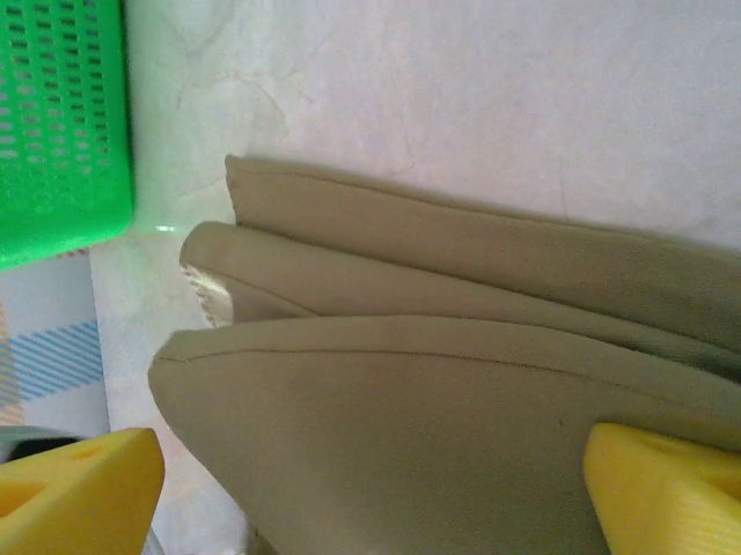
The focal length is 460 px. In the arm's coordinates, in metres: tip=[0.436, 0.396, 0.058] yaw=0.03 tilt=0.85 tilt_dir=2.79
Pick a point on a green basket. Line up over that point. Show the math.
Green basket: at (65, 161)
Going straight down, the gripper lands at: (450, 408)
Error right in the image ≈ -0.261 m
Error up in the image ≈ 0.077 m
Image right, in the arm's axes = (cos(yaw), sin(yaw)) = (cos(0.03), sin(0.03)) = (1.000, 0.030)
Image up, in the arm's axes = (-sin(yaw), cos(yaw)) = (-0.030, 1.000)
Move = error right * image right + error up * image up = -0.261 * (1.000, 0.030) + 0.077 * (-0.030, 1.000) = (-0.263, 0.069) m
Goal = tip + move = (0.436, 0.396) + (-0.263, 0.069) = (0.173, 0.465) m
Length of the move = sqrt((-0.263)^2 + 0.069^2) = 0.272 m
Lined up before moving (within 0.02 m)? 0.272 >= 0.02, so no
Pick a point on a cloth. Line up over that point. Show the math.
Cloth: at (408, 382)
Going straight down, the gripper lands at: (450, 408)
Error right in the image ≈ -0.013 m
Error up in the image ≈ 0.003 m
Image right, in the arm's axes = (cos(yaw), sin(yaw)) = (cos(0.03), sin(0.03)) = (1.000, 0.030)
Image up, in the arm's axes = (-sin(yaw), cos(yaw)) = (-0.030, 1.000)
Move = error right * image right + error up * image up = -0.013 * (1.000, 0.030) + 0.003 * (-0.030, 1.000) = (-0.013, 0.003) m
Goal = tip + move = (0.436, 0.396) + (-0.013, 0.003) = (0.423, 0.399) m
Length of the move = sqrt((-0.013)^2 + 0.003^2) = 0.013 m
Lined up before moving (within 0.02 m)? 0.013 < 0.02, so yes
